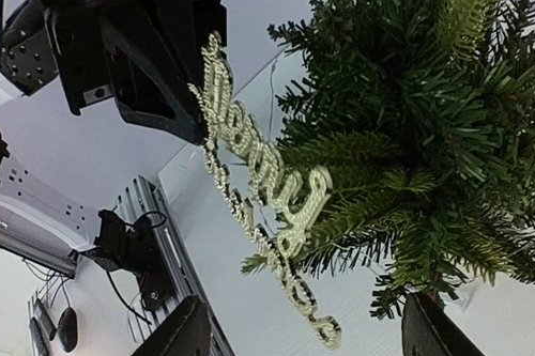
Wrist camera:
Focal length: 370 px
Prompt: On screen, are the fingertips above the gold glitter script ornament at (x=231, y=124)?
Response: no

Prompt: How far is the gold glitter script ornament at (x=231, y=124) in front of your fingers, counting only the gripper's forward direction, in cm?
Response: 5.0

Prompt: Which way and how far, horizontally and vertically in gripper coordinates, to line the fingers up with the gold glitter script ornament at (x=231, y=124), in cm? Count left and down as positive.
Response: (2.5, -3.5)

